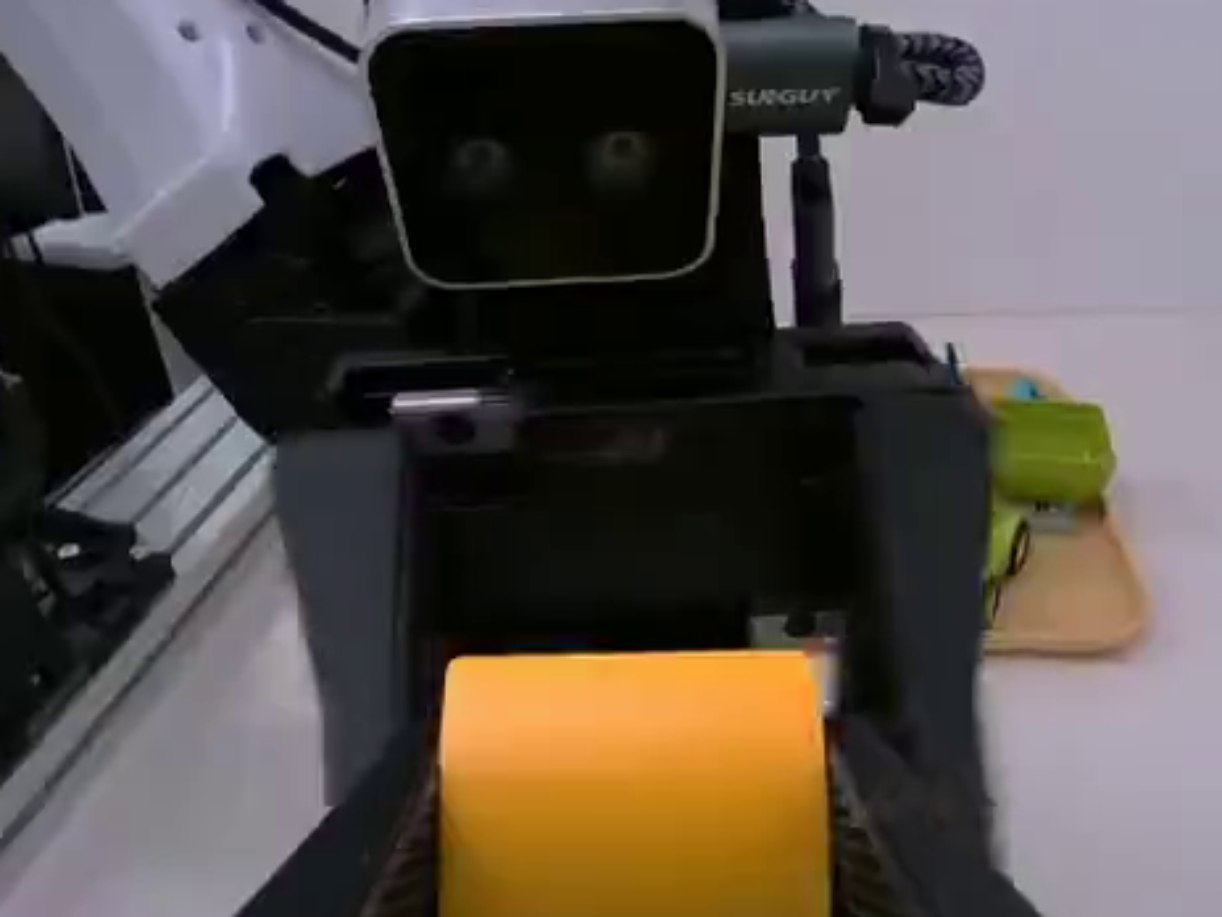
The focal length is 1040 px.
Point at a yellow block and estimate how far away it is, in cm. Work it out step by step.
Pixel: (630, 799)
Edges: (443, 823), (825, 823)
Apparent size = 825 - 443 = 382 px
Actual size ≈ 3.0 cm
Distance from the camera = focal length * actual size / apparent size = 1040 * 3.0 / 382 = 8.2 cm
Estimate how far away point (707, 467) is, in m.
0.16
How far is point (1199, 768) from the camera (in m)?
0.41
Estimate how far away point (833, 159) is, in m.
0.77
